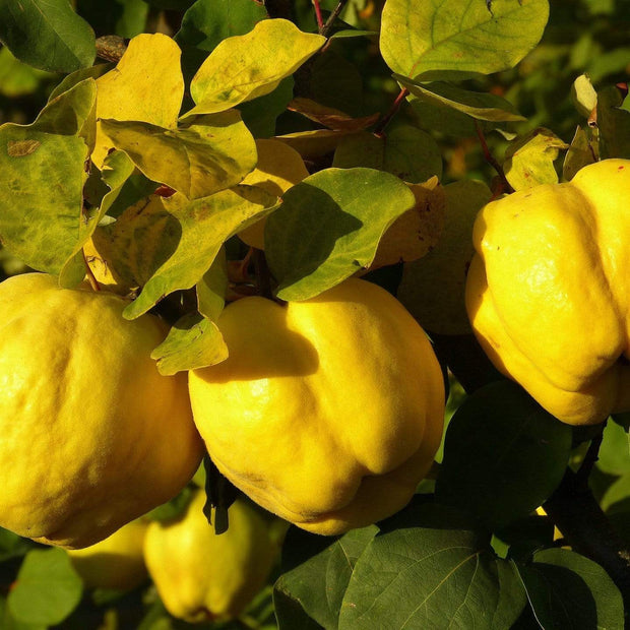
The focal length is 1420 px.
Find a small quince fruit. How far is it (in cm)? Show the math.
Pixel: (209, 561)
Edges: (153, 579), (274, 542)
Apparent size = √((274 - 153)² + (579 - 542)²) = 127 px
Physical size ≈ 7.8 cm
Distance from the camera = focal length × physical size / apparent size = 1420 × 7.8 / 127 = 87.2 cm
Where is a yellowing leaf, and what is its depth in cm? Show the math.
Pixel: (183, 238)
Edges: (134, 270), (260, 189)
Apparent size = √((260 - 134)² + (270 - 189)²) = 150 px
Physical size ≈ 4.8 cm
Distance from the camera = focal length × physical size / apparent size = 1420 × 4.8 / 150 = 45.4 cm
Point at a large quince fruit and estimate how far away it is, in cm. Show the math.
Pixel: (323, 406)
Edges: (195, 370), (435, 451)
Apparent size = √((435 - 195)² + (451 - 370)²) = 253 px
Physical size ≈ 8.1 cm
Distance from the camera = focal length × physical size / apparent size = 1420 × 8.1 / 253 = 45.5 cm
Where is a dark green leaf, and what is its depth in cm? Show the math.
Pixel: (502, 454)
Edges: (475, 513), (529, 396)
Apparent size = √((529 - 475)² + (513 - 396)²) = 129 px
Physical size ≈ 4.8 cm
Distance from the camera = focal length × physical size / apparent size = 1420 × 4.8 / 129 = 52.8 cm
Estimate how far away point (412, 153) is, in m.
0.541
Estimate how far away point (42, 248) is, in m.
0.475
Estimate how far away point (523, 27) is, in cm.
51.7
